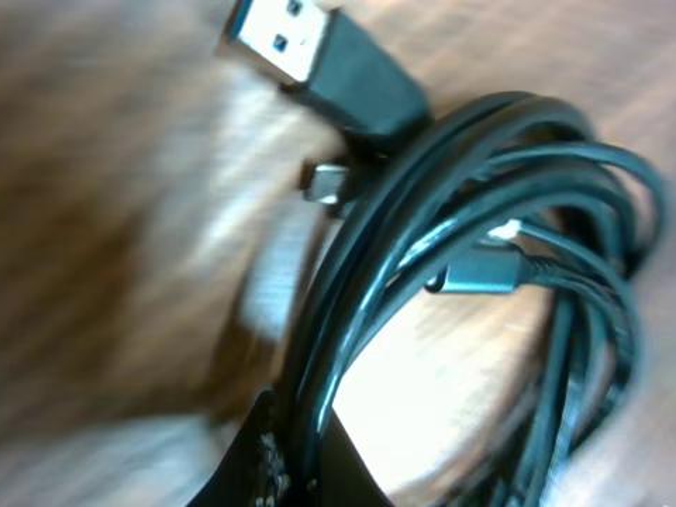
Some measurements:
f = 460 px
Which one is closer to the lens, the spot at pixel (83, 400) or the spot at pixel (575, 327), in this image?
The spot at pixel (83, 400) sits closer.
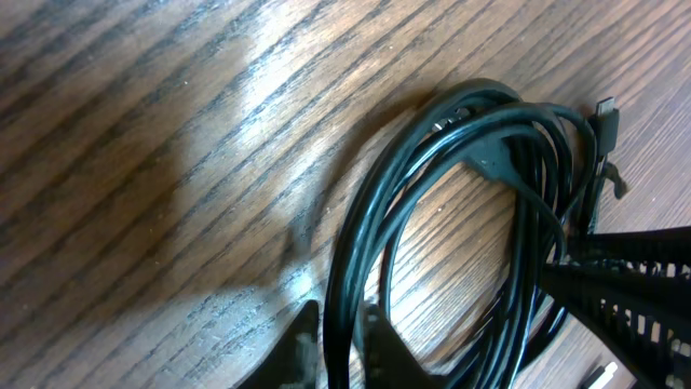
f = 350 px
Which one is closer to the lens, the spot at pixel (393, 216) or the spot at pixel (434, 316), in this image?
The spot at pixel (393, 216) sits closer.
